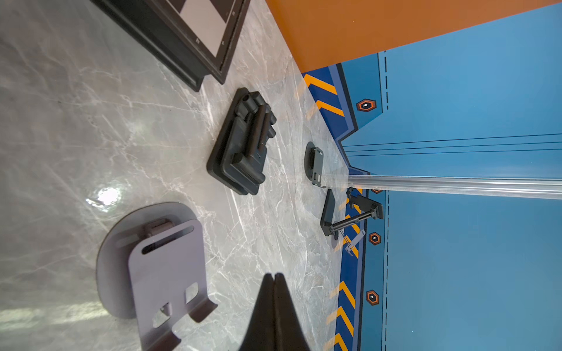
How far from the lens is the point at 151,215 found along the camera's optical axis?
0.159 metres

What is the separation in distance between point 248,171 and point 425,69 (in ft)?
1.243

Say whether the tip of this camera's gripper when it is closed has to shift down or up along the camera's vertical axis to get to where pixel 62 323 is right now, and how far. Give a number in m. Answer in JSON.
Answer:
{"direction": "down", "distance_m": 0.035}

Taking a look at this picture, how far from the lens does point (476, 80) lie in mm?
356

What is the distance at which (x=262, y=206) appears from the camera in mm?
293

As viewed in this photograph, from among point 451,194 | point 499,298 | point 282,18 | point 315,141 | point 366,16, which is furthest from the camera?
point 451,194

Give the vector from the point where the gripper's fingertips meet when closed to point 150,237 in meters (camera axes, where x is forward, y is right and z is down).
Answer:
(0.042, -0.087, -0.008)

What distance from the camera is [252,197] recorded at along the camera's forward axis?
27.4 cm

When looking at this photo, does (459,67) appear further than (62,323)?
Yes

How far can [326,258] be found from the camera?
0.574 metres

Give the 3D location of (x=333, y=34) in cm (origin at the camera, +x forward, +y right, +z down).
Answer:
(33.7, 10.1, -22.1)

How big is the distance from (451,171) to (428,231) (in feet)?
0.677

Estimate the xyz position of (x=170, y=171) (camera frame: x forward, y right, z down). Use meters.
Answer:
(0.173, -0.092, -0.001)

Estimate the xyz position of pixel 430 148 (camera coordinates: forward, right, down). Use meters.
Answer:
(0.568, 0.450, -0.065)

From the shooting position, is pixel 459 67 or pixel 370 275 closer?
pixel 459 67

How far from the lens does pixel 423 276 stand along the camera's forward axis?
0.656 meters

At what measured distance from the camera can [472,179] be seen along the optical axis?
25.87 inches

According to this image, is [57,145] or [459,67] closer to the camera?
[57,145]

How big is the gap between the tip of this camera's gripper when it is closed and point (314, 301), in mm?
476

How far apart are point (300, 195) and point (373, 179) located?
0.532 m

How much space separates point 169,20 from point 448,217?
0.902 meters

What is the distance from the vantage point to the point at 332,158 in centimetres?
61.1

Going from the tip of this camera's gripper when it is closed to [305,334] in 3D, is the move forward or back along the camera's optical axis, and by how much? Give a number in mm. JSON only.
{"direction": "back", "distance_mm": 34}

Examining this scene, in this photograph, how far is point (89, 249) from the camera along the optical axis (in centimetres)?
12.7

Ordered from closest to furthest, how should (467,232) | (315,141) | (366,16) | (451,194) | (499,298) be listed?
(366,16) → (315,141) → (499,298) → (467,232) → (451,194)

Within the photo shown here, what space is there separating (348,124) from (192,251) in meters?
0.506

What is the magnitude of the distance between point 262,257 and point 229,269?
0.069 meters
